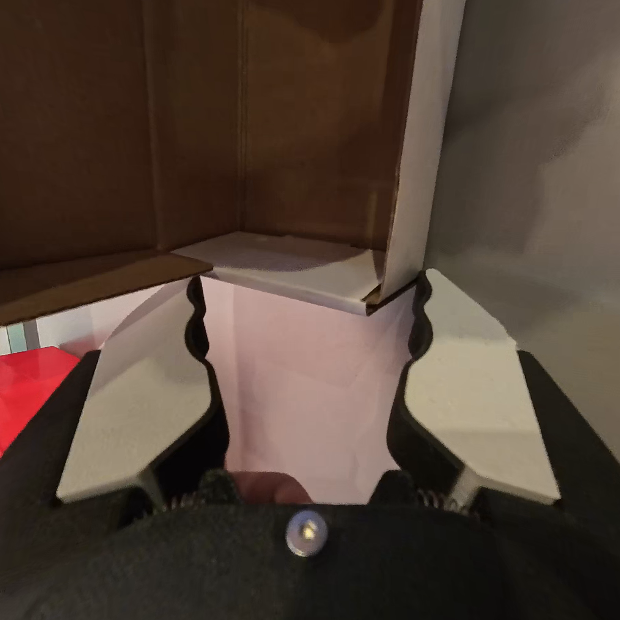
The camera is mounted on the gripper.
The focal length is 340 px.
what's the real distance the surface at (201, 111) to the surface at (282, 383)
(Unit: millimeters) 146
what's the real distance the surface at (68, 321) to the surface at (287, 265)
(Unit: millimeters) 338
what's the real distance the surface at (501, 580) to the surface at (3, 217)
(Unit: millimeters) 141
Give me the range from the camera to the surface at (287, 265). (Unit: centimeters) 13.1
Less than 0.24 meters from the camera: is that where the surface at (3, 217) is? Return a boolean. True
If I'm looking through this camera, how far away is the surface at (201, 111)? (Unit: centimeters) 14.7
